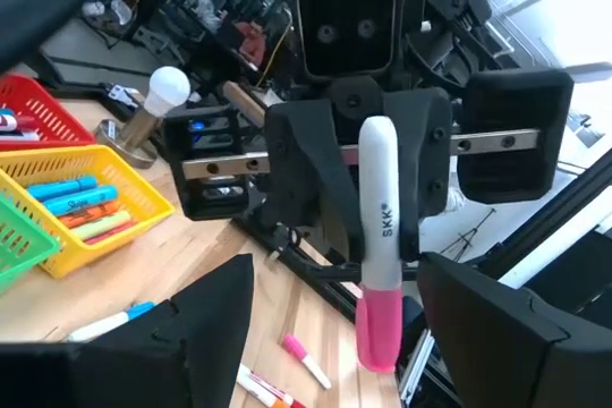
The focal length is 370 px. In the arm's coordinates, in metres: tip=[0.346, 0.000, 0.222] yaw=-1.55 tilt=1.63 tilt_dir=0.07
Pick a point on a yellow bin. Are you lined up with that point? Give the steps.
Yellow bin: at (20, 169)
Going straight down, the gripper lands at: (340, 271)
Offset right in the picture ~ -0.199 m
Offset up in the picture ~ 0.221 m
Picture right, in the arm's axes = (cos(yaw), sin(yaw)) = (cos(-1.55), sin(-1.55)) = (0.021, -1.000)
Picture up, in the arm's axes = (-sin(yaw), cos(yaw)) = (1.000, 0.021)
Move = offset right * picture right + offset up * picture up = -0.199 * (0.021, -1.000) + 0.221 * (1.000, 0.021) = (0.217, 0.204) m
Goal = tip + move = (0.346, 0.000) + (0.217, 0.204) = (0.563, 0.204) m
Distance to move = sqrt(0.217**2 + 0.204**2) = 0.298 m
Lined up (within 0.02 m)? 0.298 >= 0.02, so no
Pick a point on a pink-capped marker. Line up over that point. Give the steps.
Pink-capped marker: at (377, 319)
Going straight down, the gripper lands at: (340, 271)
Offset right in the picture ~ 0.021 m
Offset up in the picture ~ 0.001 m
Picture right, in the arm's axes = (cos(yaw), sin(yaw)) = (cos(-1.55), sin(-1.55)) = (0.021, -1.000)
Picture up, in the arm's axes = (-sin(yaw), cos(yaw)) = (1.000, 0.021)
Move = offset right * picture right + offset up * picture up = 0.021 * (0.021, -1.000) + 0.001 * (1.000, 0.021) = (0.001, -0.021) m
Goal = tip + move = (0.346, 0.000) + (0.001, -0.021) = (0.347, -0.021) m
Distance to move = sqrt(0.001**2 + (-0.021)**2) = 0.021 m
Lined up already (within 0.02 m)? 0.021 >= 0.02, so no
